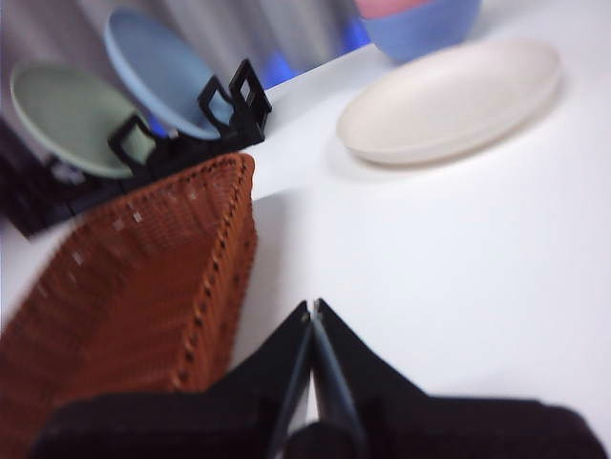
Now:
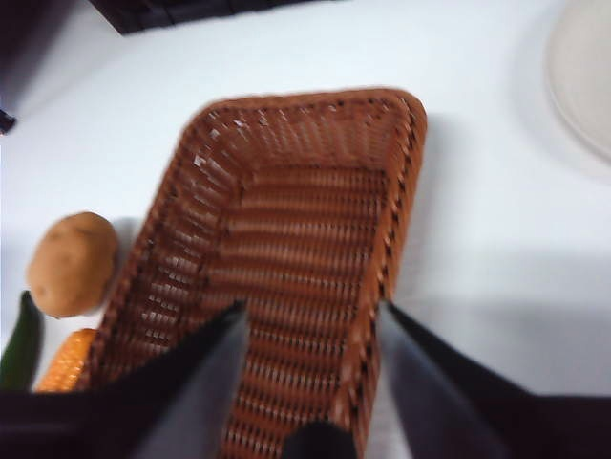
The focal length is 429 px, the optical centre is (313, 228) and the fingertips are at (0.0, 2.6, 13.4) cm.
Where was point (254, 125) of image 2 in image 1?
[129, 222]
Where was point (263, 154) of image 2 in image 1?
[139, 248]
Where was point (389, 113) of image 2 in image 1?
[229, 169]
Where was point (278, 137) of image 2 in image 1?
[151, 226]
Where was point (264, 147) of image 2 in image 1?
[141, 241]
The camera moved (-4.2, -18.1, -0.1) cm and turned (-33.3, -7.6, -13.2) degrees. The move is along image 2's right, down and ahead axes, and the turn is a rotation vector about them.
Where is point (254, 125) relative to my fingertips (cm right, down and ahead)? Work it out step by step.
Match in image 1: (129, 222)
Lens distortion: small
Corrected for the turn = (129, 222) rotated by (33.3, 7.6, 13.2) degrees = (200, -100)
Parallax in y = -100 - 125 = -225 px
Pixels from centre = -100 - 228 = -328 px
Depth = (focal length * move down - pixels from centre * move ahead) / parallax = (429 * (-18.1) - (-328) * (-0.1)) / (-225) = (-7764.9 - 32.8) / (-225) = -7797.7 / (-225) = 34.7 cm
Right of the camera = (x - centre x) * depth / focal length = (254 - 313) * 34.7 / 429 = -4.8 cm
Down from the camera = (y - centre y) * depth / focal length = (125 - 228) * 34.7 / 429 = -8.3 cm
Offset = (right, down, depth) - fingertips = (-4.8, -8.3, 34.7) - (0.0, 2.6, 13.4) = (-4.8, -10.9, 21.3) cm
Is that point where the fingertips would close? no
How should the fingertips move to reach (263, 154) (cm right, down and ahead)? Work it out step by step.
Match in image 1: (139, 248)
Lens distortion: small
Corrected for the turn = (139, 248) rotated by (33.3, 7.6, 13.2) degrees = (210, -61)
Parallax in y = -61 - 154 = -215 px
Pixels from centre = -61 - 228 = -289 px
Depth = (focal length * move down - pixels from centre * move ahead) / parallax = (429 * (-18.1) - (-289) * (-0.1)) / (-215) = (-7764.9 - 28.9) / (-215) = -7793.8 / (-215) = 36.3 cm
Right of the camera = (x - centre x) * depth / focal length = (263 - 313) * 36.3 / 429 = -4.2 cm
Down from the camera = (y - centre y) * depth / focal length = (154 - 228) * 36.3 / 429 = -6.3 cm
Offset = (right, down, depth) - fingertips = (-4.2, -6.3, 36.3) - (0.0, 2.6, 13.4) = (-4.2, -8.9, 22.9) cm
Is that point where the fingertips would close? no
